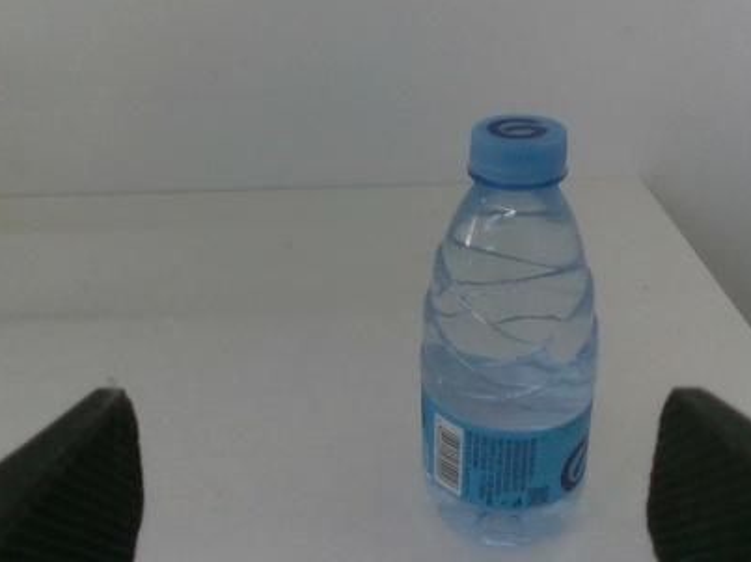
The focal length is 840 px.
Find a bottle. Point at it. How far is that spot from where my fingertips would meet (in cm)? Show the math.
Where the fingertips would meet: pixel (399, 450), depth ~ 11.9 cm
Bottle: pixel (507, 309), depth ~ 27.5 cm
Forward = object depth - fingertip depth = 27.5 - 11.9 = 15.6 cm
Right of the fingertips ~ 4.4 cm
Down from the fingertips ~ -0.4 cm
Total distance = sqrt(forward**2 + right**2 + down**2) = sqrt(15.6**2 + 4.4**2 + (-0.4)**2) = 16.2 cm
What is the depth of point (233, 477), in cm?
36.4
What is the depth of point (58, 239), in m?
0.58
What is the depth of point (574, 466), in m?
0.31
